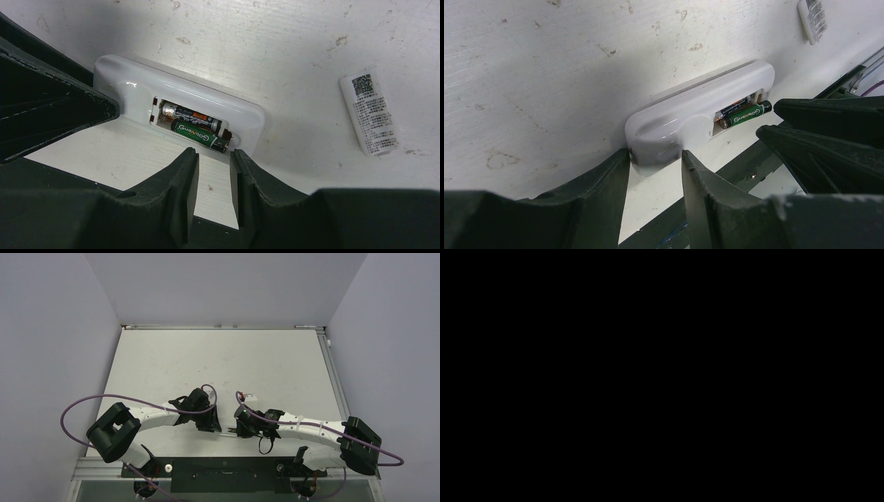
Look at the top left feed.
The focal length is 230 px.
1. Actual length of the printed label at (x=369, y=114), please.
close to 5.7 cm
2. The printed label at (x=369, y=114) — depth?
14.5 cm or so.
